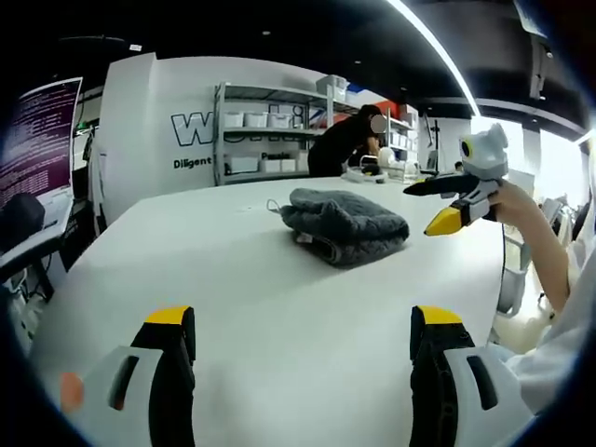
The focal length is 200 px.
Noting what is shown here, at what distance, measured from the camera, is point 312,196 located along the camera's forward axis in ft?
1.21

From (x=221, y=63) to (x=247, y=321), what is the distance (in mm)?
3233

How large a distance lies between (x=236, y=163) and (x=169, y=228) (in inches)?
84.45

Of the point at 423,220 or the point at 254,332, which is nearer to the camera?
the point at 254,332

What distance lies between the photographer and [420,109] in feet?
14.20

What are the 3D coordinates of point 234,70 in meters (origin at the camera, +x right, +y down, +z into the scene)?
(-0.991, -2.260, 2.142)

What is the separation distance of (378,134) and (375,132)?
0.04m

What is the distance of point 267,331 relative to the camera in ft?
0.52

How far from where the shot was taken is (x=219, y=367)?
11.6 cm

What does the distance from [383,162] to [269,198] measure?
1049 mm

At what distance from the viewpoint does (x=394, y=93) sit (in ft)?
12.03

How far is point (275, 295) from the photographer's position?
21.1cm

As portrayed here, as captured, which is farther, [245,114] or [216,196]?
[245,114]

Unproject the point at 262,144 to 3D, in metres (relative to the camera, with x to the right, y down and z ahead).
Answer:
(-0.587, -1.176, 2.762)

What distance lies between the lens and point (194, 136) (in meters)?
2.19

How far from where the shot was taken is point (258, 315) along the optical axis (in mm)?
180

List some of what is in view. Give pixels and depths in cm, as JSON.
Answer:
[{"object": "person", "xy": [345, 144], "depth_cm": 176.7}, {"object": "grey towel", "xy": [345, 226], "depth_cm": 26.3}, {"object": "white table", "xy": [233, 298], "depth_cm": 20.2}]

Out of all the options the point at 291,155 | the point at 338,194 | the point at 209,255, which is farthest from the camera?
the point at 291,155
